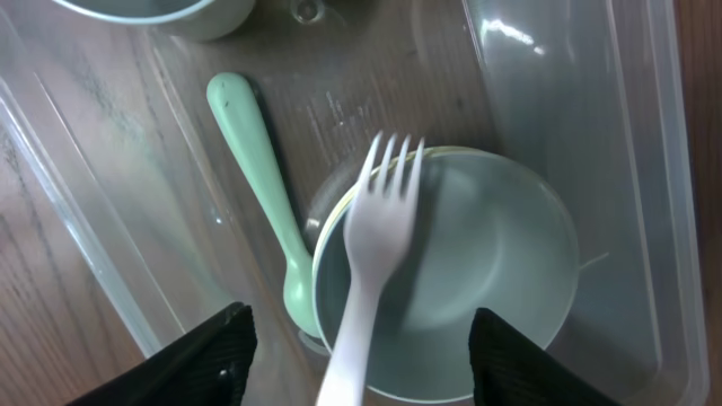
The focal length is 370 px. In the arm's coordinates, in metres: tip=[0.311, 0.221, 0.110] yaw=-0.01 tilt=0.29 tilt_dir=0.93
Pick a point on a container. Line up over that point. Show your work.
Container: at (522, 79)
Where the gripper would land: (333, 257)
Offset right in the image ≈ 0.115 m
Offset up in the image ≈ 0.081 m
Image right, in the arm's axes = (cos(yaw), sin(yaw)) = (cos(-0.01), sin(-0.01)) = (1.000, -0.010)
Image up, in the arm's axes = (-sin(yaw), cos(yaw)) = (0.010, 1.000)
Move = offset right · image right + offset up · image up = 0.115 · (1.000, -0.010) + 0.081 · (0.010, 1.000) = (0.116, 0.080) m
Goal = tip + move = (0.311, 0.221) + (0.116, 0.080) = (0.427, 0.301) m
Length of the move = √(0.116² + 0.080²) = 0.141 m
Lined up before moving (within 0.02 m)? 0.141 ≥ 0.02, so no
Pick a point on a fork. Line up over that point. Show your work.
Fork: at (381, 212)
Where the gripper would land: (333, 257)
Offset right in the image ≈ 0.019 m
Offset up in the image ≈ 0.020 m
Image right, in the arm's axes = (cos(yaw), sin(yaw)) = (cos(-0.01), sin(-0.01)) = (1.000, -0.010)
Image up, in the arm's axes = (-sin(yaw), cos(yaw)) = (0.010, 1.000)
Move = offset right · image right + offset up · image up = 0.019 · (1.000, -0.010) + 0.020 · (0.010, 1.000) = (0.019, 0.020) m
Goal = tip + move = (0.311, 0.221) + (0.019, 0.020) = (0.330, 0.241) m
Length of the move = √(0.019² + 0.020²) = 0.028 m
Lined up before moving (within 0.02 m)? 0.028 ≥ 0.02, so no
